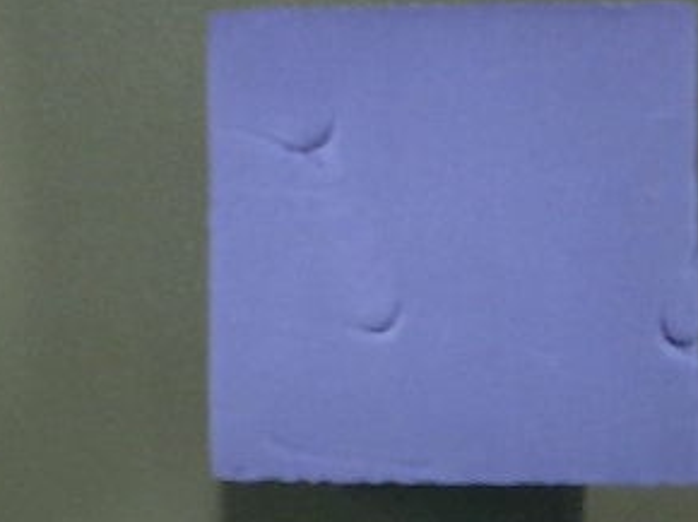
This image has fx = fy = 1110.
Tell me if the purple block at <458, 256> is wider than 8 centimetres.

nope

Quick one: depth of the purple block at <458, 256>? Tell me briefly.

From the viewpoint of this photo, the purple block at <458, 256> is 0.138 metres away.

